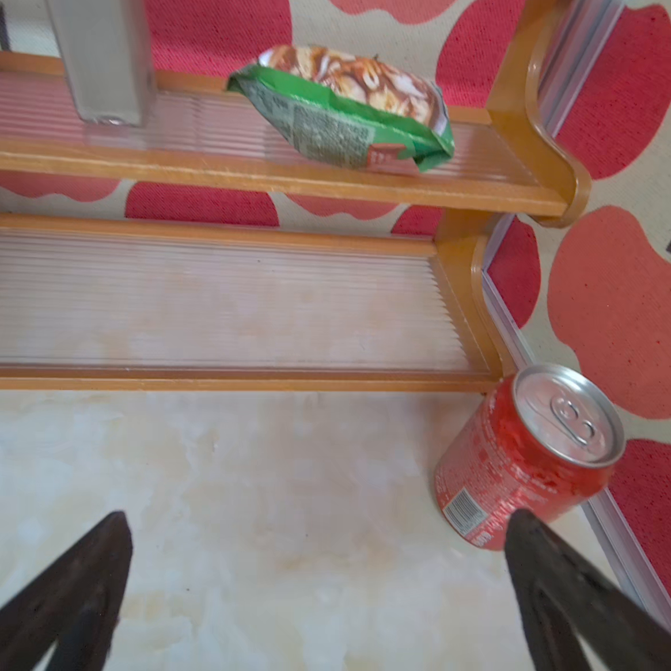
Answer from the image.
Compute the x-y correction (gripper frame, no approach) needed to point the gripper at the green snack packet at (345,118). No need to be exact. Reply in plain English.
To center the green snack packet at (345,118) on the tool axis, the gripper moves 2 cm right and 8 cm up.
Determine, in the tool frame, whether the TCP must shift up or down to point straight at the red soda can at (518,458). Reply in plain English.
In the gripper frame, pointing straight at the red soda can at (518,458) requires the gripper to move down.
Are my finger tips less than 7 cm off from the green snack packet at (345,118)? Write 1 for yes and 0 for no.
0
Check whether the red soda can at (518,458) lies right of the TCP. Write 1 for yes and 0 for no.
1
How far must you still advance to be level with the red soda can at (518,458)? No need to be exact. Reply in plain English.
The fingertips would draw level with the red soda can at (518,458) after a forward move of 8 cm.
